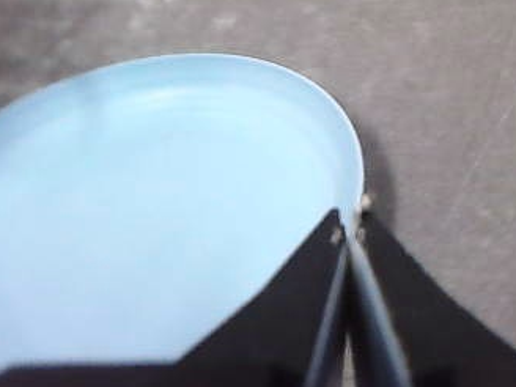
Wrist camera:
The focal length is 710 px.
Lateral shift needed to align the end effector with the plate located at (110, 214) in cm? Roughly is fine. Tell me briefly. Best guess: 10 cm to the left.
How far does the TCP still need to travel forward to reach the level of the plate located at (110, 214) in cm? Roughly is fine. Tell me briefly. Approx. 15 cm.
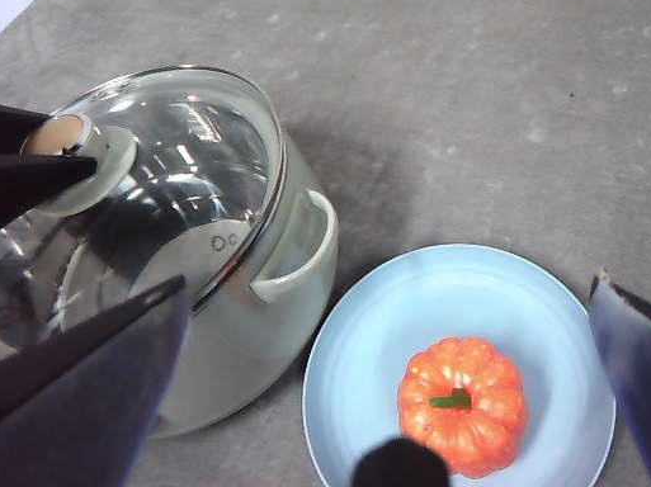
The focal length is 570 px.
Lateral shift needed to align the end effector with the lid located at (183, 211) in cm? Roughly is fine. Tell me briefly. Best guess: 18 cm to the left.
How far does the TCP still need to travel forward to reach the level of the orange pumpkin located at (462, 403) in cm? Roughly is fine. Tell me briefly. Approx. 14 cm.
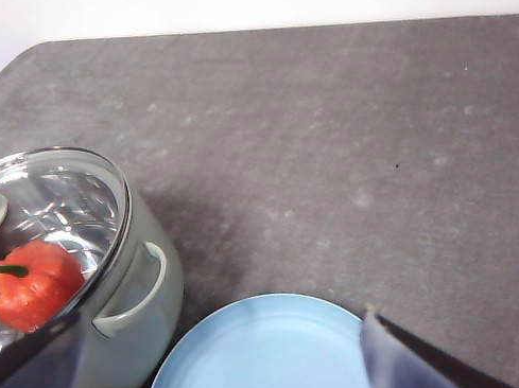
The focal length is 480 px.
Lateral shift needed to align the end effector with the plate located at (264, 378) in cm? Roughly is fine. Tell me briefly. Best guess: 3 cm to the right.
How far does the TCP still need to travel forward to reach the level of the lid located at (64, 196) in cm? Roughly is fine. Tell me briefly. Approx. 34 cm.
